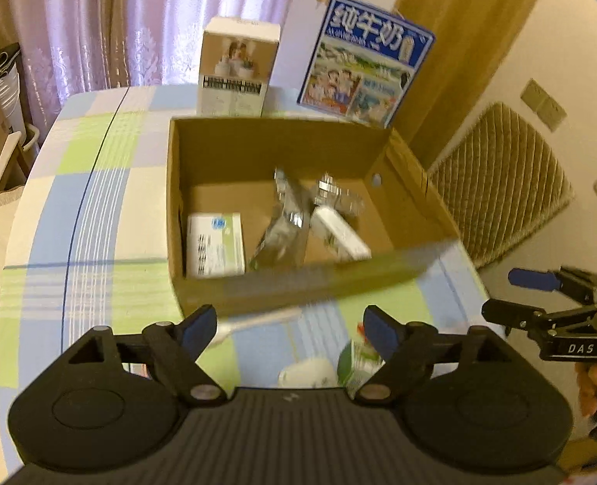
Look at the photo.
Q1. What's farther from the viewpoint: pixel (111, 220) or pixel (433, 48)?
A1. I think pixel (433, 48).

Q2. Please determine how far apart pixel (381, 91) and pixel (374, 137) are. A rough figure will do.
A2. Around 23 centimetres, point to point.

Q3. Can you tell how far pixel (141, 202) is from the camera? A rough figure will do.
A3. It's about 38 centimetres away.

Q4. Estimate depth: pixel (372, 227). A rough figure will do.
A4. 47 centimetres.

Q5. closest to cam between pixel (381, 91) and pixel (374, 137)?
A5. Pixel (374, 137).

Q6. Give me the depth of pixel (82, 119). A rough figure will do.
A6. About 43 centimetres from the camera.

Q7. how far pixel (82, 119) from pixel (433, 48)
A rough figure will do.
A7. The distance is about 90 centimetres.

